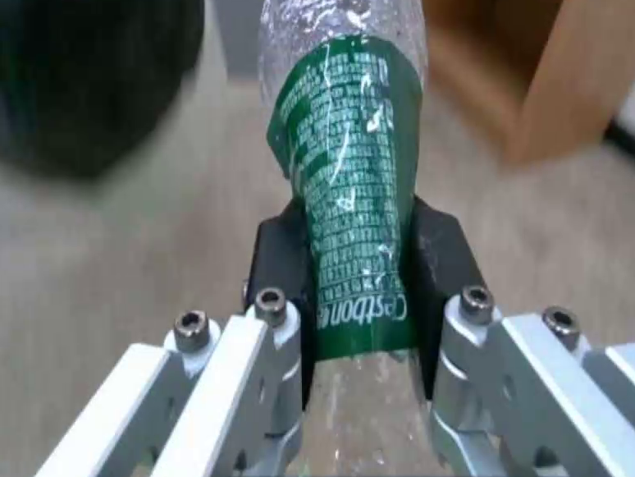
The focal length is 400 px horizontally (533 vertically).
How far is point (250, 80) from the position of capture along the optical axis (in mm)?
869

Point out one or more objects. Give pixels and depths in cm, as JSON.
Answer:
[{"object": "green label", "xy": [348, 194], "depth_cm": 10.8}]

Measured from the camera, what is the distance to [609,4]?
2.229ft

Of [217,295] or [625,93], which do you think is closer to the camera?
[217,295]

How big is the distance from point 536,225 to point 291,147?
29.37 inches

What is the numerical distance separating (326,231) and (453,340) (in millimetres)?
38

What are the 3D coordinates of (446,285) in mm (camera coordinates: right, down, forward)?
(30, 8, 93)

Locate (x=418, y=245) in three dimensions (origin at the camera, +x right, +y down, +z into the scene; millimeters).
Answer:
(27, 1, 106)

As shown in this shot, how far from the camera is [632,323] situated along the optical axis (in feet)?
2.072

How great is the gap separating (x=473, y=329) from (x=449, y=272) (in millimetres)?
14

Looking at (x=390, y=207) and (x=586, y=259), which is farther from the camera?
(x=586, y=259)

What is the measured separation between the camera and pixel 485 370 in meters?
0.083

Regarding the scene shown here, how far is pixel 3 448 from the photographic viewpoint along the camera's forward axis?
0.417 meters

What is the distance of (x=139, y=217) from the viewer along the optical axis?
63.6cm

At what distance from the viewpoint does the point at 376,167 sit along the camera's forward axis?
4.36 inches

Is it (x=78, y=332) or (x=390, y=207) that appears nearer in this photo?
(x=390, y=207)

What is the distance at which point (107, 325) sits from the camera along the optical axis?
0.520 meters

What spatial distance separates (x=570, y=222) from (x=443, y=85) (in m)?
0.357
